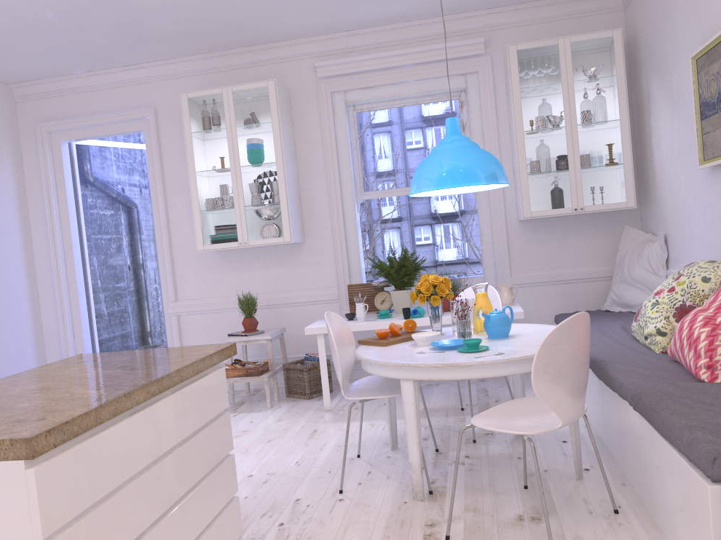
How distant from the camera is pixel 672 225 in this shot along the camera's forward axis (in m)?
4.34

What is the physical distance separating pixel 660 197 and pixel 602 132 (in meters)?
0.63

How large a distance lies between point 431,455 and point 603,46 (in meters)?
3.22

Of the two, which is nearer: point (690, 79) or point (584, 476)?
point (584, 476)

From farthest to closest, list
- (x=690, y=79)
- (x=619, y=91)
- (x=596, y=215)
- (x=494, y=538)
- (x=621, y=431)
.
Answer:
(x=596, y=215) → (x=619, y=91) → (x=690, y=79) → (x=621, y=431) → (x=494, y=538)

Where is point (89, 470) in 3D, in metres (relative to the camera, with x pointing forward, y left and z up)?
(1.48, 0.62, -0.46)

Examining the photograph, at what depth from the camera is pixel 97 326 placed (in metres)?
6.25

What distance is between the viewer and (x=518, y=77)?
4823mm

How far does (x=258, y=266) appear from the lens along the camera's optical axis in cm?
565

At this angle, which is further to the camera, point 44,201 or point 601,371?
point 44,201

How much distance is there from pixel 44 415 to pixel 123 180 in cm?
551

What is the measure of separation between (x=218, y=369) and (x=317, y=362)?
113 inches

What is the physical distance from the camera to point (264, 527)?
2.76m

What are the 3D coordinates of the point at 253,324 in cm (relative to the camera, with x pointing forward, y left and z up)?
(517, 86, -44)

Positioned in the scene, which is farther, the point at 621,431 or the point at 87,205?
the point at 87,205

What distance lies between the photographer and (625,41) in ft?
16.6

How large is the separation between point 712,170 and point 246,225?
3321 millimetres

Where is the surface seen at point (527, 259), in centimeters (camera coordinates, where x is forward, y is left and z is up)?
(527, -136, 9)

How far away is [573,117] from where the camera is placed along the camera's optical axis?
188 inches

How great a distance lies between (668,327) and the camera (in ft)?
10.5

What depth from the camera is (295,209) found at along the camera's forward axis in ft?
17.6

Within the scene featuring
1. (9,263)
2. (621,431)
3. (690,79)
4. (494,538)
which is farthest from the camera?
(9,263)

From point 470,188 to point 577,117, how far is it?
1463 mm
